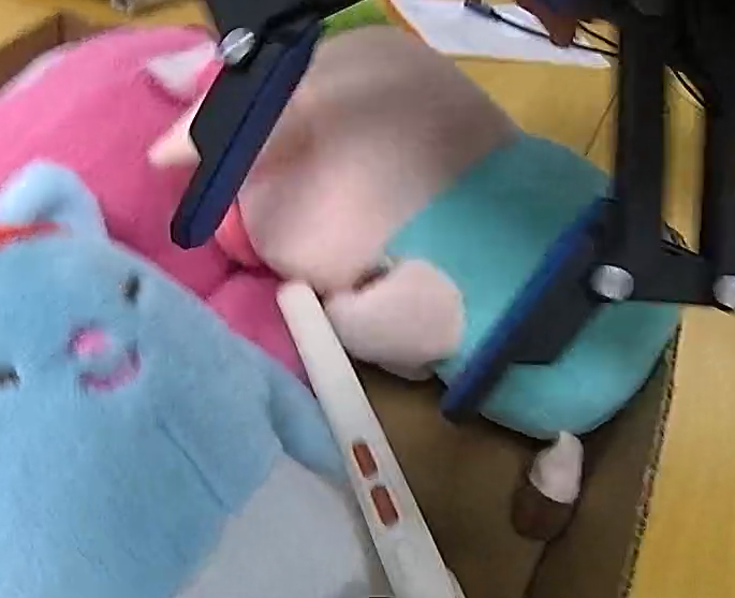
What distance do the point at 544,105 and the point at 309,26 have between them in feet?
1.175

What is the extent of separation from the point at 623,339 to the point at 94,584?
0.524ft

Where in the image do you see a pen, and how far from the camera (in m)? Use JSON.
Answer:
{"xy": [486, 12], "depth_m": 0.542}

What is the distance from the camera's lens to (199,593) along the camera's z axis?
0.111m

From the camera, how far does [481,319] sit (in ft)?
0.624

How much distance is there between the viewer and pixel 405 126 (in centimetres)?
19.6

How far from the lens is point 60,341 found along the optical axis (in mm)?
118

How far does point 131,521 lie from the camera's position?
10.9 centimetres

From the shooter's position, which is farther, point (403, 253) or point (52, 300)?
point (403, 253)

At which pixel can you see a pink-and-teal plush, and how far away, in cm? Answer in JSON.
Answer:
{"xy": [455, 210], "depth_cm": 19.3}

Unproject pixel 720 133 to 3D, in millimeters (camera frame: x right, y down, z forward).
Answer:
(71, -38, 120)

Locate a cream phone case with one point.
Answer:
(382, 491)

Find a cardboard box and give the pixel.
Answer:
(642, 449)

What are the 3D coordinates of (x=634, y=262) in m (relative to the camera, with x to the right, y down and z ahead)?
(0.054, -0.009, 0.128)

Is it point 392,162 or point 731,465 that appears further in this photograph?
point 731,465

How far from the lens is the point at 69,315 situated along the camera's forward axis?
12.1 cm

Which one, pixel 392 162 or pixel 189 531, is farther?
pixel 392 162

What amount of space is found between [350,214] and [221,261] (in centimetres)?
6.2

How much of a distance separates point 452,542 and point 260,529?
0.118m

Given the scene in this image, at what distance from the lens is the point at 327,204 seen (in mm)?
203

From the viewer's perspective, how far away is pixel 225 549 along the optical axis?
0.388 feet
